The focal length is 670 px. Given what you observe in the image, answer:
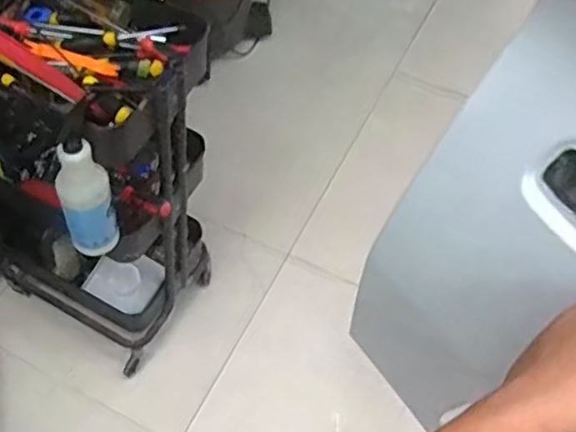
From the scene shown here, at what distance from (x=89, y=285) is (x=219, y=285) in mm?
399

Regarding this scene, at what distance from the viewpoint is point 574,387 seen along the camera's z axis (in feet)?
1.21

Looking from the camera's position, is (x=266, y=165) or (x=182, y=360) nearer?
(x=182, y=360)

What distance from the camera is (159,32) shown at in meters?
1.19

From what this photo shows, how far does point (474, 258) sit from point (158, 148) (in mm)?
739

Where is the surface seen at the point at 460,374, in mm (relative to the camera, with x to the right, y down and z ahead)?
(121, 117, 507)

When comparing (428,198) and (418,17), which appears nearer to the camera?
(428,198)

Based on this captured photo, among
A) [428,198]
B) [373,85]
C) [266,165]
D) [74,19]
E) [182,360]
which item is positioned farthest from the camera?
[373,85]

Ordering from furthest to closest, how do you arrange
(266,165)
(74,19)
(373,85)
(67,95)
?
(373,85)
(266,165)
(74,19)
(67,95)

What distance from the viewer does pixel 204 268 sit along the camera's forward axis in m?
1.69

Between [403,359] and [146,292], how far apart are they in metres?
1.04

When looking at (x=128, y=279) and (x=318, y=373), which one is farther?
(x=318, y=373)

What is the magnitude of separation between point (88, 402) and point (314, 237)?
0.77m

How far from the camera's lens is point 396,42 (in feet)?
7.93

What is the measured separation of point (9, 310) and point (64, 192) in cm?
72.8

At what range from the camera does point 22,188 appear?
4.854 ft

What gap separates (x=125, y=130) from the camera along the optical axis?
3.374 feet

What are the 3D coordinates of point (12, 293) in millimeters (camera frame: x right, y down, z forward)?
(-719, 200, 1636)

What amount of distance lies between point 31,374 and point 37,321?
0.457 feet

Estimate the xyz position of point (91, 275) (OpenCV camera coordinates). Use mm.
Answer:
(-459, 137, 1489)

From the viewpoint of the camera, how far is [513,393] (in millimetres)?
373

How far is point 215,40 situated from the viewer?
211.5 centimetres

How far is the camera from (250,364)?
1.65m
